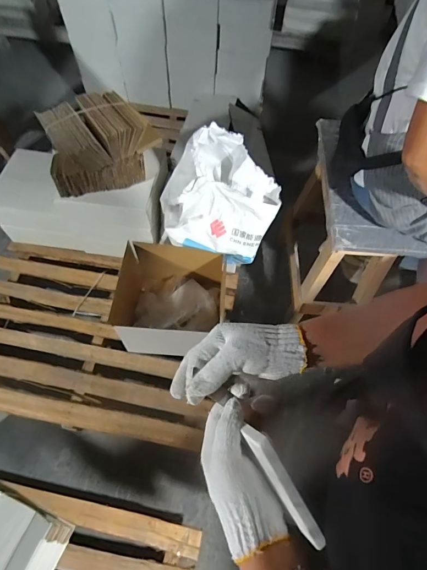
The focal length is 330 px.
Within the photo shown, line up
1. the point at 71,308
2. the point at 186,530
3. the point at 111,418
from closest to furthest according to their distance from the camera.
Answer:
the point at 186,530 < the point at 111,418 < the point at 71,308

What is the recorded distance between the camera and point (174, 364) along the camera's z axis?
3.993 feet

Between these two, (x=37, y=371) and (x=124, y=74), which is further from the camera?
(x=124, y=74)

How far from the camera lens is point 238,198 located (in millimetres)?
1012

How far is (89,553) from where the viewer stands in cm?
95.2

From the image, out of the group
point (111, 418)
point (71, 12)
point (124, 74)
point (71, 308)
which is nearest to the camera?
point (111, 418)

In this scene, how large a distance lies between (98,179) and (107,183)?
0.033 meters

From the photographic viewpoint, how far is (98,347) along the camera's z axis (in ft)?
4.021

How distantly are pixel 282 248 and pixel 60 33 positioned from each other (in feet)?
6.573

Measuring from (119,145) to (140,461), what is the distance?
41.14 inches

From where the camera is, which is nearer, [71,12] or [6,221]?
[6,221]

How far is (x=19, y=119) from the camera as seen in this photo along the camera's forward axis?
2.197 metres

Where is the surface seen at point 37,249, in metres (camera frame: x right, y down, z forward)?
(-0.742, -0.149, 1.422)

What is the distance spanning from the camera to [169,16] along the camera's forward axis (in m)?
1.719

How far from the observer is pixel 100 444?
118.1cm

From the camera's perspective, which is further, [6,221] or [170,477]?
[6,221]

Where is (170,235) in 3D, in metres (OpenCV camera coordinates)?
(-0.148, -0.170, 1.150)

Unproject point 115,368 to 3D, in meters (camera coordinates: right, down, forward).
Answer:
(-0.351, 0.299, 1.207)

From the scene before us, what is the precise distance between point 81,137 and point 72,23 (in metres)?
1.035

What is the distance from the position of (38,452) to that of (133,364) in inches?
17.52

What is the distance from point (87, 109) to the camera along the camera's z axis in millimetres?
1049

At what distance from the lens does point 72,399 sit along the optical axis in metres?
1.147

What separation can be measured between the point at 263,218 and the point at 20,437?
1129 mm
